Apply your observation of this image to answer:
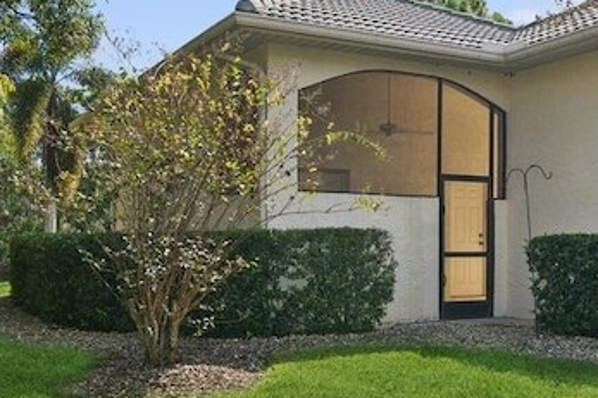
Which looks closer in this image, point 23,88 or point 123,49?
point 123,49

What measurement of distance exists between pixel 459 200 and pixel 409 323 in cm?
223

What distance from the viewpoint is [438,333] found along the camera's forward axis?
363 inches

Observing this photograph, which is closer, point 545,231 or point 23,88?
point 545,231

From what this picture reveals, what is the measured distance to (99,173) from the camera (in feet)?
24.4

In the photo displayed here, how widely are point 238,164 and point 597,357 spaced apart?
392cm

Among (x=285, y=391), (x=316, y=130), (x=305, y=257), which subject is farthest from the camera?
(x=316, y=130)

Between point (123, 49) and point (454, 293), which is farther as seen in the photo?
point (454, 293)

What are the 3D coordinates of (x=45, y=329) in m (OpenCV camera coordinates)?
(-3.28, 1.70, 10.07)

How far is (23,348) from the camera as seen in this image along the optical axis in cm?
813

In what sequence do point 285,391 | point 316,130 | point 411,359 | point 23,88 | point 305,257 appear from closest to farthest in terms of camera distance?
point 285,391, point 411,359, point 305,257, point 316,130, point 23,88

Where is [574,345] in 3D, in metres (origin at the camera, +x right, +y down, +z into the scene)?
(2.93, 1.56, 8.13)

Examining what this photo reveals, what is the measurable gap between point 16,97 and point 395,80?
14.5 metres

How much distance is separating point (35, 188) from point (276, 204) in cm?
350

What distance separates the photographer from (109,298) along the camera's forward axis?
9542 millimetres

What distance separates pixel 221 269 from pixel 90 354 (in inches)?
60.7

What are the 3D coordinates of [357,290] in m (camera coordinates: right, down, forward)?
(0.71, 1.10, 9.31)

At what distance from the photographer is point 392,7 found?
13351mm

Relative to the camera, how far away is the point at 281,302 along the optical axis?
29.6 feet

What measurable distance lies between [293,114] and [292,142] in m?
0.66

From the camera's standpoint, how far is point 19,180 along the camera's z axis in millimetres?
7613

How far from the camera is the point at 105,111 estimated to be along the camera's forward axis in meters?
7.56

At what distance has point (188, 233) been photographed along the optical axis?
7385 millimetres
